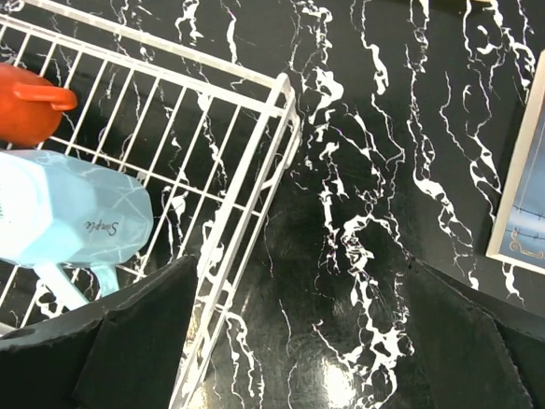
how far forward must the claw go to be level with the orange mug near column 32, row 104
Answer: That'd be 0.182 m.
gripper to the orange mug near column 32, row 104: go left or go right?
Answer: Confirmed: left.
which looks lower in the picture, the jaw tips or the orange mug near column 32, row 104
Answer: The jaw tips are lower in the picture.
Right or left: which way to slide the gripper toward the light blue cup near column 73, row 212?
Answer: Left, judging by the image.
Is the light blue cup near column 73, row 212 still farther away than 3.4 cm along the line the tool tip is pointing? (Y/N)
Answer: Y.
